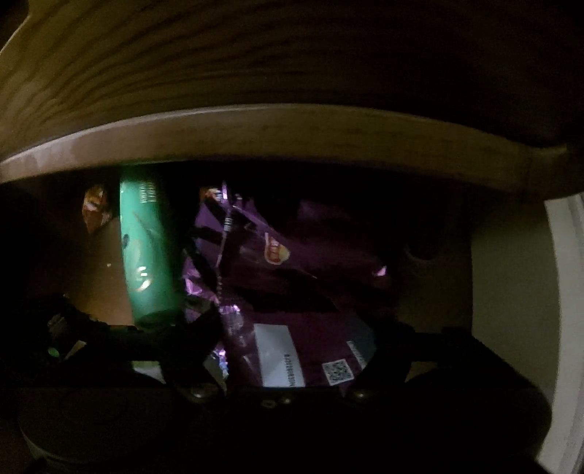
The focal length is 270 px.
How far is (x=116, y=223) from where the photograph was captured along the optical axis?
0.233 meters

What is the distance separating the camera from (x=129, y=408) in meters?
0.045

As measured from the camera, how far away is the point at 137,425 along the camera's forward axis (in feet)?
0.133

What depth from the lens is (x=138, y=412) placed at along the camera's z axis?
44mm

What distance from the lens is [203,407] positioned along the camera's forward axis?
2.01 inches

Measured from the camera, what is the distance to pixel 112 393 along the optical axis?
48mm

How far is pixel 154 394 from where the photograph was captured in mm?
52

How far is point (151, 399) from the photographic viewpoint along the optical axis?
0.050 meters
